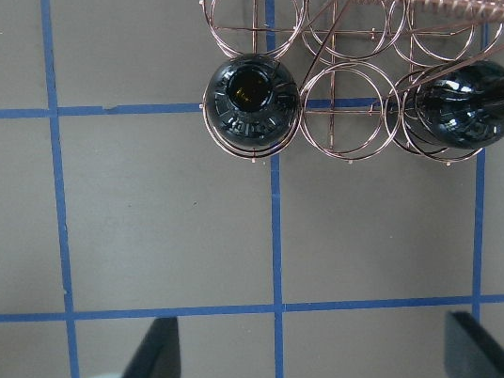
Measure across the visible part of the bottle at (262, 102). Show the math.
Real size ≈ 7.5 cm
Opposite edges: (207, 121), (297, 91)
Size in the image = √((297 − 207)² + (121 − 91)²) = 95 px
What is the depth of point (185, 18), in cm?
47.4
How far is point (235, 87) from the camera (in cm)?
23.5
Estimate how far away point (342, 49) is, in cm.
48.5
